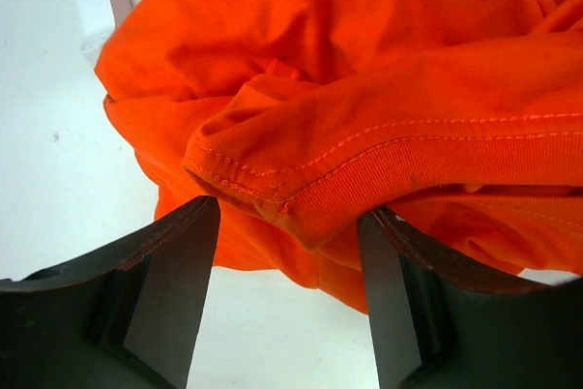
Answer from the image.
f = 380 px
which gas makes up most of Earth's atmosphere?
Nitrogen
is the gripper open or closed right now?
The gripper is open, with a gap between its two fingers.
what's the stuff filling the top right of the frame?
It's orange-red stitched fabric, likely a garment such as a t-shirt.
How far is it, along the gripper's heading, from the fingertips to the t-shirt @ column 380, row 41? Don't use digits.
Six centimetres
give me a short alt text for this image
A two-fingered gripper reaches toward a rumpled piece of bright fabric on a white surface.
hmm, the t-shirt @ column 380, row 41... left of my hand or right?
Right
